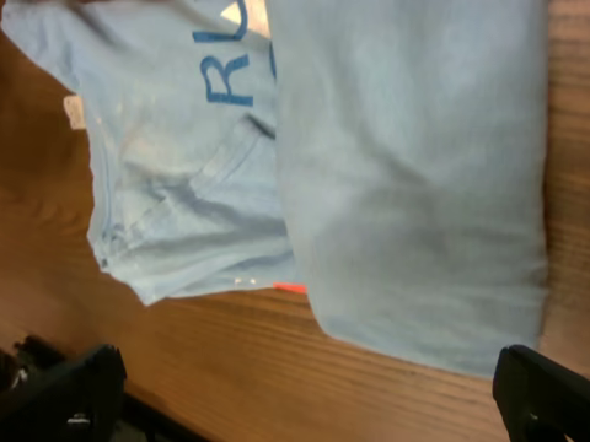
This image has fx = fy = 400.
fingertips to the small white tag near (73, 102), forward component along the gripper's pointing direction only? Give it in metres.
0.264
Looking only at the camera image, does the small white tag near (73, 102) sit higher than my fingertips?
yes
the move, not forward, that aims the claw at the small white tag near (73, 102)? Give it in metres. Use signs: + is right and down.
-0.196, -0.023
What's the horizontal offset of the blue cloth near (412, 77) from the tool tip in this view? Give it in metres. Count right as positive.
0.046
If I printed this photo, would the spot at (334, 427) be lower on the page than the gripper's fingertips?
yes
